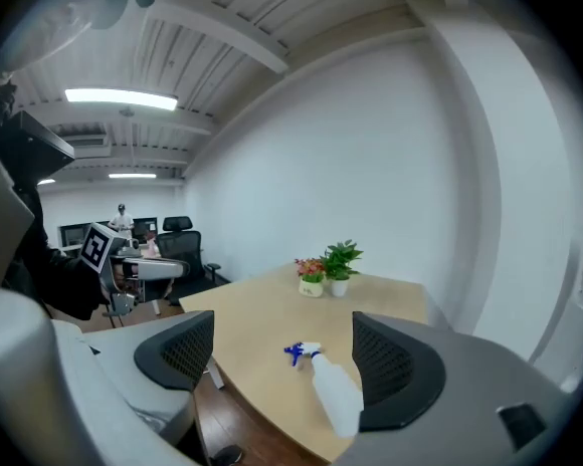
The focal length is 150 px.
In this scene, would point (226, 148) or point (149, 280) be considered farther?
point (226, 148)

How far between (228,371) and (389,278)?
1.104m

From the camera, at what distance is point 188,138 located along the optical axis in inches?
115.94

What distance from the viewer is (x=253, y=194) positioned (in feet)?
6.546

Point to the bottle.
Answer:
[337,396]

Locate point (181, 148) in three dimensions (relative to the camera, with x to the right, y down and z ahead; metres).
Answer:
(-2.999, -2.397, 3.322)

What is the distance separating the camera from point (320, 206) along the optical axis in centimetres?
136.8

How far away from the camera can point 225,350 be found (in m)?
0.402

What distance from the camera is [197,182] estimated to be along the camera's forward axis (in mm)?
3560

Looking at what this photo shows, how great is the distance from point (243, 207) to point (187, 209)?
359.2 cm

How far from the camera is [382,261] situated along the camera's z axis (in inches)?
41.20

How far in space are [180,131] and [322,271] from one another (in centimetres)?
409.4

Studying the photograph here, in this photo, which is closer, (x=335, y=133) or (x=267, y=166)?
(x=335, y=133)

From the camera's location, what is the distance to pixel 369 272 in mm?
1107

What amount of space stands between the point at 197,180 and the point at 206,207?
1.074 m

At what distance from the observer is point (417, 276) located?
0.877 meters

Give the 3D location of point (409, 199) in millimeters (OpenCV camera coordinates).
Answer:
(810, -236, 896)
